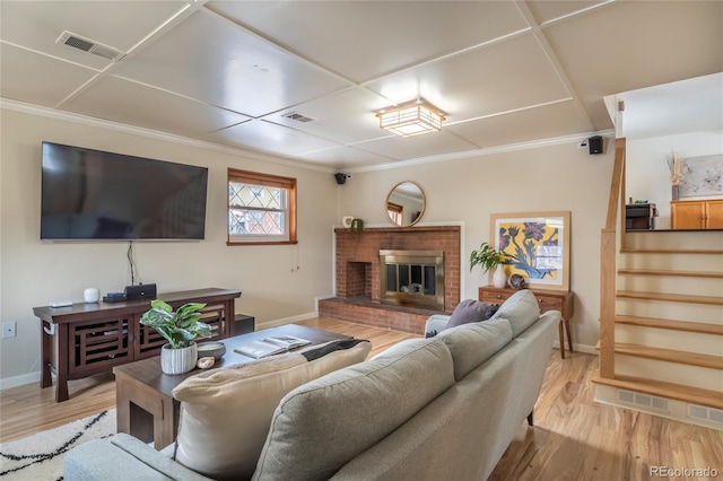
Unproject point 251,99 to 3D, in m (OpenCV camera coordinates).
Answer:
(-0.86, -1.10, 2.88)

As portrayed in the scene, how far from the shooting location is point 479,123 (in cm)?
350

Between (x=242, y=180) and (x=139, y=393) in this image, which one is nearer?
(x=139, y=393)

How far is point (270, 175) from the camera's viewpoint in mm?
4949

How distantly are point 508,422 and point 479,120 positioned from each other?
261 cm

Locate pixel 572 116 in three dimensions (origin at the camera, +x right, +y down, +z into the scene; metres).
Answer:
(1.88, -1.11, 3.29)

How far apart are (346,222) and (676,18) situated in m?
4.29

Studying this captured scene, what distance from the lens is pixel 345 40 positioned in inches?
79.1

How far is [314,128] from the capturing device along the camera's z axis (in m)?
3.64

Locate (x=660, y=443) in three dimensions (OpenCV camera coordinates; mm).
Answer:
(1762, 1196, 2172)

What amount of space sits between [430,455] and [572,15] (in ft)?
6.70

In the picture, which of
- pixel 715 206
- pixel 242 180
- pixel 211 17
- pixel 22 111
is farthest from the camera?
pixel 715 206

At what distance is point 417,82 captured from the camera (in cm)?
257

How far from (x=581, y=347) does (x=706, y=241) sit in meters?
1.49

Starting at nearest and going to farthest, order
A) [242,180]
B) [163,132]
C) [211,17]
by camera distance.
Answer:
[211,17] < [163,132] < [242,180]

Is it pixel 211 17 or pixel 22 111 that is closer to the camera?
pixel 211 17

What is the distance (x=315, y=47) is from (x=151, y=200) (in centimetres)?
248

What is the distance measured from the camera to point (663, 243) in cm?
338

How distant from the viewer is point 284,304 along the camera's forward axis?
5.11 metres

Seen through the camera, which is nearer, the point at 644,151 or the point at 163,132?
the point at 163,132

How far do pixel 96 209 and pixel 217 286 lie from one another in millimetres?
1493

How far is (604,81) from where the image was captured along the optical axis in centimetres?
254

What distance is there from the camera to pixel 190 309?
1975 mm
